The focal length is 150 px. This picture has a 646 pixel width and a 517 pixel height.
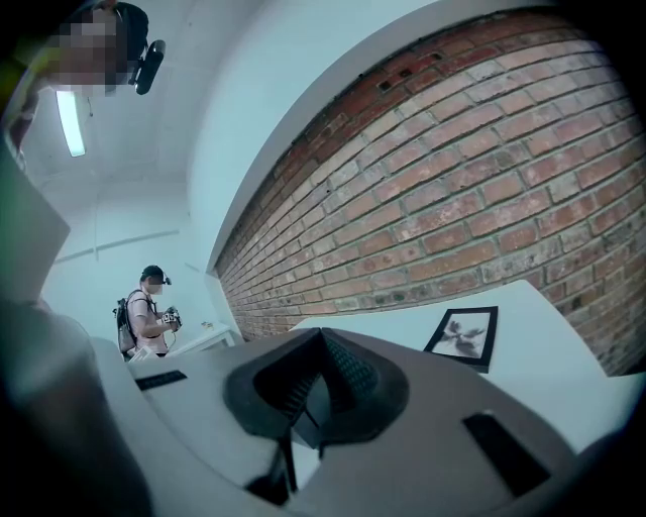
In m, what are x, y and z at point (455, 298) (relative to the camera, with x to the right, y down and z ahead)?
(0.342, 0.111, 0.317)

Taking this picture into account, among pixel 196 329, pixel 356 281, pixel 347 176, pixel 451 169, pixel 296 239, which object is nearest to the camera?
pixel 451 169

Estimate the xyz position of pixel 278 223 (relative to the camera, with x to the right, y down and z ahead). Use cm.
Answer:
(-22.0, -15.3, 70.5)

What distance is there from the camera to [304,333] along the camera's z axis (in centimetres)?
9.7

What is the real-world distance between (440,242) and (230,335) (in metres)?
1.535

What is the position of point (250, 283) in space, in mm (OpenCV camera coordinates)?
(-552, 207, 1075)

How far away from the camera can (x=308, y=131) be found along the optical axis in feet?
1.583

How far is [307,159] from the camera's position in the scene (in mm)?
516

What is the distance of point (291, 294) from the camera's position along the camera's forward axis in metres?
0.760

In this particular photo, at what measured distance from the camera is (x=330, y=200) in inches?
19.61

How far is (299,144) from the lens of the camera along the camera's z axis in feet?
1.715

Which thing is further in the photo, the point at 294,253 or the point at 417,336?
the point at 294,253

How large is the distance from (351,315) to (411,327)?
255 mm

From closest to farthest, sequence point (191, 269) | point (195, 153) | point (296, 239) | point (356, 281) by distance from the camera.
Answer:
1. point (356, 281)
2. point (296, 239)
3. point (195, 153)
4. point (191, 269)

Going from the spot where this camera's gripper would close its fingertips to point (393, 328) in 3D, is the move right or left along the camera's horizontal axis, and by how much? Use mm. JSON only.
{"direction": "right", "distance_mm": 180}

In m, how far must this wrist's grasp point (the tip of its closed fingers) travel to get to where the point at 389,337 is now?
0.296

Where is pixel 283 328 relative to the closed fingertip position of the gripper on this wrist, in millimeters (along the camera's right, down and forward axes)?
(-258, 419, 808)

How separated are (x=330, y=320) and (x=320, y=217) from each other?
39.6 centimetres

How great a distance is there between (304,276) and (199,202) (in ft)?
4.754

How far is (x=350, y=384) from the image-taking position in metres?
0.070

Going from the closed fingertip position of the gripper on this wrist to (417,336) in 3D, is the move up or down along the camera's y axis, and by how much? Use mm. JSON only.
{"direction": "down", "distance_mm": 117}

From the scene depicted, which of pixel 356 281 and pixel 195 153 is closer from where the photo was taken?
pixel 356 281

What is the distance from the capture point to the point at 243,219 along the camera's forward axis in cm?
93.4

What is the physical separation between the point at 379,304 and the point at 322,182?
0.455 meters

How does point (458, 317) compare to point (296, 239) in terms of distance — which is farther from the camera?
point (296, 239)

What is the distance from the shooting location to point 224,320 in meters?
1.677

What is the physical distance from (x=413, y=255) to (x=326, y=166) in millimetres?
396
